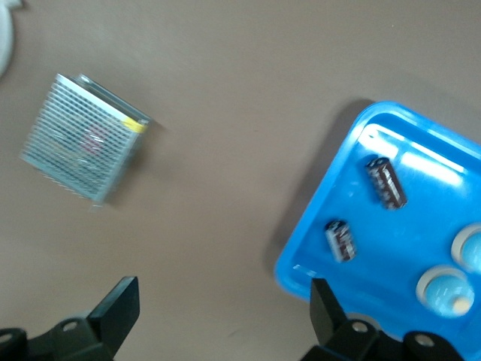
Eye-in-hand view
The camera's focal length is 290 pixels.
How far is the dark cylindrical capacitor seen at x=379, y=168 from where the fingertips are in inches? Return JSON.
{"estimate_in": 10.0}

